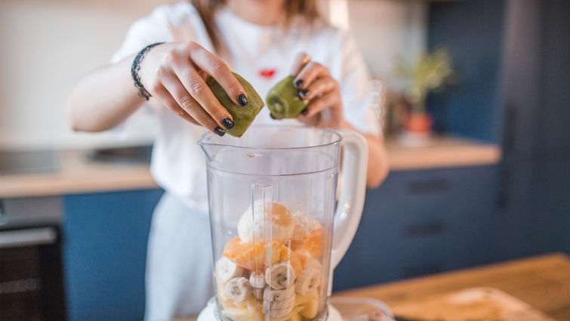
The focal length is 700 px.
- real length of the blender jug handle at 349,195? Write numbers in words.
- Seventeen centimetres
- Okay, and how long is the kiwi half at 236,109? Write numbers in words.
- Six centimetres
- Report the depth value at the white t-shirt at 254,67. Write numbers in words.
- One hundred nine centimetres
